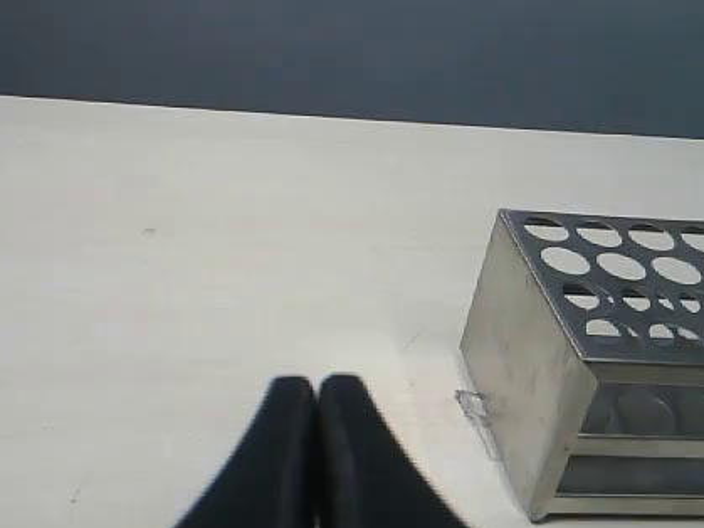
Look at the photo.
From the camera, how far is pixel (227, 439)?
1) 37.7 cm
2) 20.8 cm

1

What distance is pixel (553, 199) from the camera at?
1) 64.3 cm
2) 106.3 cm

1

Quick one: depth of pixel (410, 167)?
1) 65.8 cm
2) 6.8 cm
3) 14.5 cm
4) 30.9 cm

1

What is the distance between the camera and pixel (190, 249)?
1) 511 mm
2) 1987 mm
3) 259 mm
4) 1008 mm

1

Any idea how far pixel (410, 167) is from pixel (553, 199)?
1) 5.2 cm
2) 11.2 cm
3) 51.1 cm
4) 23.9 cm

2

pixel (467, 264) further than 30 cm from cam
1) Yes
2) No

1

